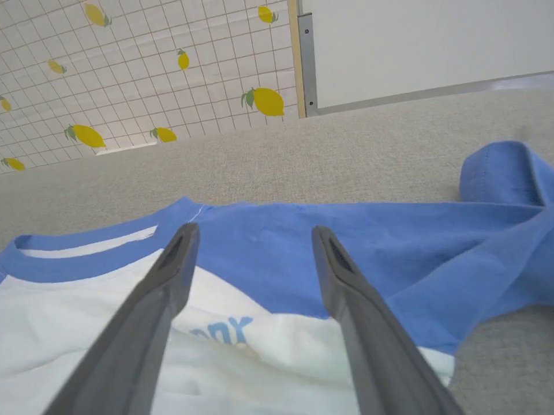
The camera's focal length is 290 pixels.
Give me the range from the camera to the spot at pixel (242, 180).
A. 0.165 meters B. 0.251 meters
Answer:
B. 0.251 meters
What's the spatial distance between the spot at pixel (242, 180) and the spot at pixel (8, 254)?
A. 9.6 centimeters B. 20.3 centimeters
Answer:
B. 20.3 centimeters
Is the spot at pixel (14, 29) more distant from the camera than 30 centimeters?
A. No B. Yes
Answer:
B. Yes
